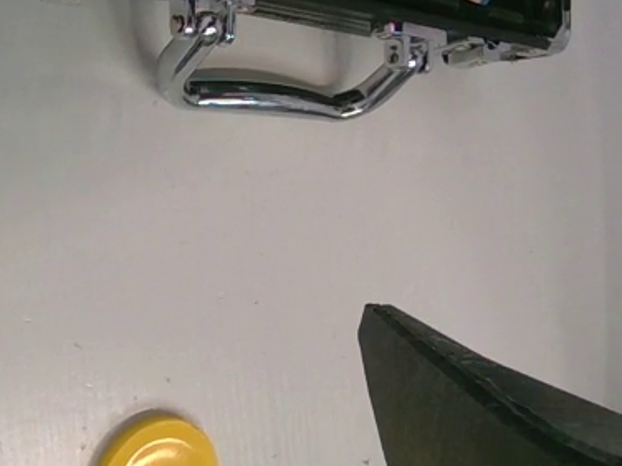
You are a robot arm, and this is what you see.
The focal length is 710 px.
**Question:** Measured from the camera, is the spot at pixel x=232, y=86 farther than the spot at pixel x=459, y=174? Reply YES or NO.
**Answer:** NO

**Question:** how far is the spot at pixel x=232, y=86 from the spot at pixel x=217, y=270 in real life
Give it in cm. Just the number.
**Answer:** 6.5

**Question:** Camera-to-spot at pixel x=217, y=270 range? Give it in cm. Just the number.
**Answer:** 25.7

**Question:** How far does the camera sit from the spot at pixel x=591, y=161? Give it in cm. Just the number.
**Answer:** 45.2

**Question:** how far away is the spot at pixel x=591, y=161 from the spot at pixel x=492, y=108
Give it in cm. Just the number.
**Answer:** 10.7

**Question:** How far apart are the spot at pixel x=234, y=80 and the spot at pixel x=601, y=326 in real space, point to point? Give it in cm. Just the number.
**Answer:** 31.8

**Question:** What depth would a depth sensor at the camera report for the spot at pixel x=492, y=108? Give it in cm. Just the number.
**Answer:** 37.6

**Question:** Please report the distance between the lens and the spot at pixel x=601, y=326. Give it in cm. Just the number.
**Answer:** 47.6

